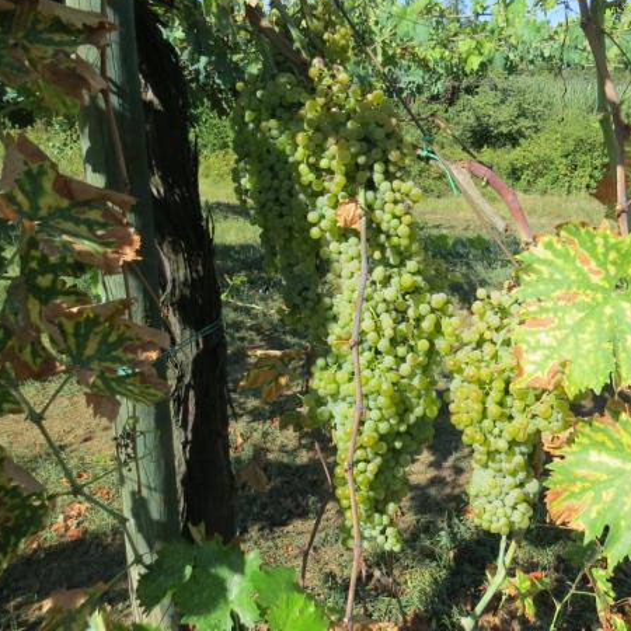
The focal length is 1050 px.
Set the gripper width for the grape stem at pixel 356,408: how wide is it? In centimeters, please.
0.7 cm

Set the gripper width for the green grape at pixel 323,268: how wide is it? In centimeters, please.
12.6 cm

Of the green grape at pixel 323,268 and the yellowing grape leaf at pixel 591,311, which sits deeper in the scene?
the green grape

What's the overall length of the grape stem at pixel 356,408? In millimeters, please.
375 mm

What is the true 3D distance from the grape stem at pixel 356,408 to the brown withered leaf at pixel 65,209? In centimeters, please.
28.9 cm

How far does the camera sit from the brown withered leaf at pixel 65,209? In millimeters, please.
712 mm

